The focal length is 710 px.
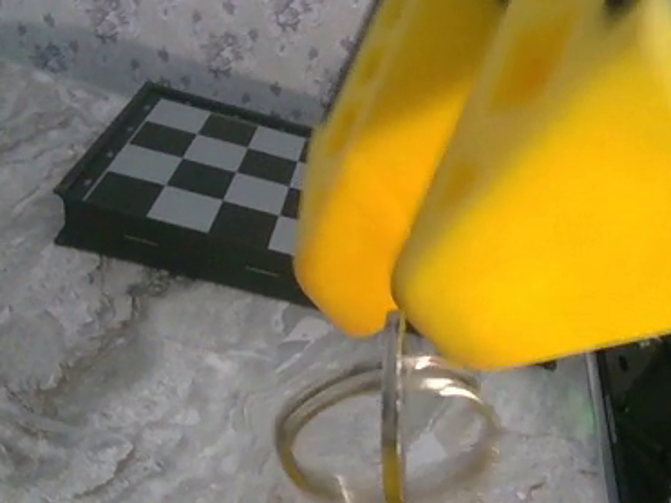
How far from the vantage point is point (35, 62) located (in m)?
0.763

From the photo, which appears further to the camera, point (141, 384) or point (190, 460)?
point (141, 384)

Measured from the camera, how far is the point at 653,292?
66 mm

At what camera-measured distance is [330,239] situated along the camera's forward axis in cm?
10.5

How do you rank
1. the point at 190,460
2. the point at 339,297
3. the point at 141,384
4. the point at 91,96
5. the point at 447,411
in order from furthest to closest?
1. the point at 91,96
2. the point at 447,411
3. the point at 141,384
4. the point at 190,460
5. the point at 339,297

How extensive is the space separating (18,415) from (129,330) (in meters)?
0.084

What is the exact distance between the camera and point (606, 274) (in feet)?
0.217

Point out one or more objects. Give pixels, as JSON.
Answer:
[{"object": "key", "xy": [395, 442]}]

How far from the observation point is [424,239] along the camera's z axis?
74 millimetres

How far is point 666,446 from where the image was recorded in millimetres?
431

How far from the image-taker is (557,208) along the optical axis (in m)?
0.064

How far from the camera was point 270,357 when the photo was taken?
17.55 inches

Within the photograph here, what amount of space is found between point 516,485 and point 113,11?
1.906ft

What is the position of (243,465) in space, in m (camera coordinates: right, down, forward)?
(-0.049, 0.114, 0.376)

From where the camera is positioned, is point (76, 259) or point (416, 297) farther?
point (76, 259)

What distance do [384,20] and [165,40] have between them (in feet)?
2.120

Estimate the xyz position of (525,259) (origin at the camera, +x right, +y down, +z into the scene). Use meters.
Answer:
(0.018, 0.001, 0.067)
